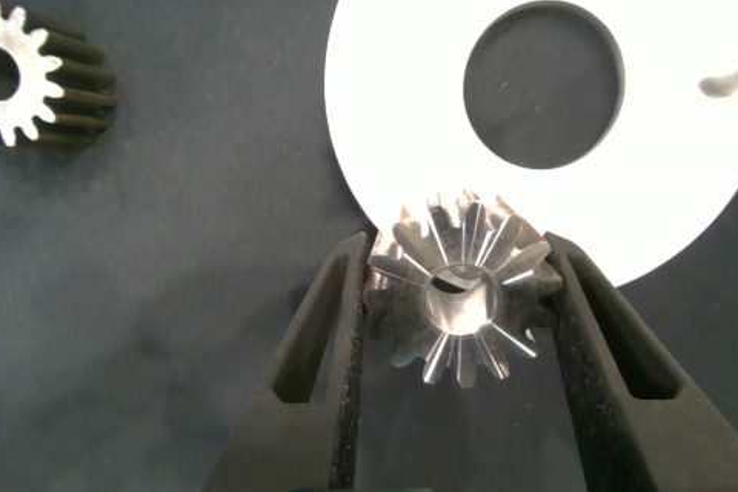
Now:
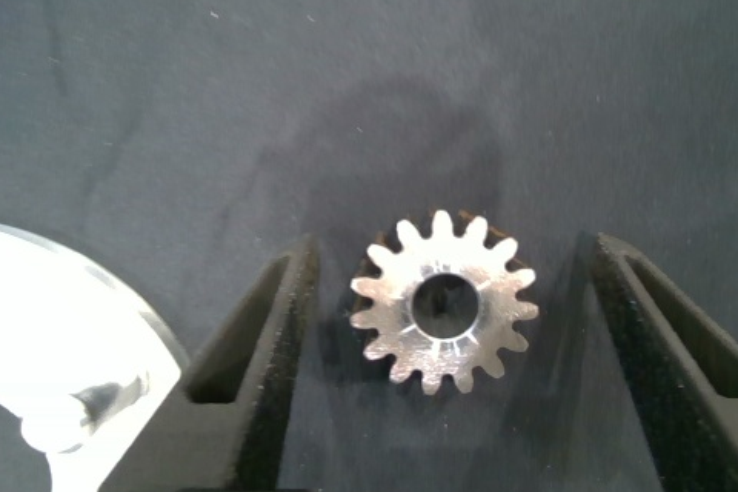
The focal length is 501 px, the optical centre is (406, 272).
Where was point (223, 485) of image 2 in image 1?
on the gripper
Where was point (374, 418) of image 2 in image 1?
out of view
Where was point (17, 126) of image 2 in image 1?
out of view
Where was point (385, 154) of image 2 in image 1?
out of view
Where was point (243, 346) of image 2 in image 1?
on the gripper
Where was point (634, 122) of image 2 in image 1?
out of view
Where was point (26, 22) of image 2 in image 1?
out of view
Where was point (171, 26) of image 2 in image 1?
out of view
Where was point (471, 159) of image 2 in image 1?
out of view
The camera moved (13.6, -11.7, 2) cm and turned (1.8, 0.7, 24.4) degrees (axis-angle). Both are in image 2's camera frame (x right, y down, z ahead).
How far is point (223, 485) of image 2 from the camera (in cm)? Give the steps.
Same point in image 1: it moves with the camera, so can't triangulate
Estimated depth ≈ 6.5 cm
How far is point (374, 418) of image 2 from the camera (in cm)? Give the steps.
Same point in image 1: out of view, so can't triangulate
Estimated depth ≈ 14.4 cm
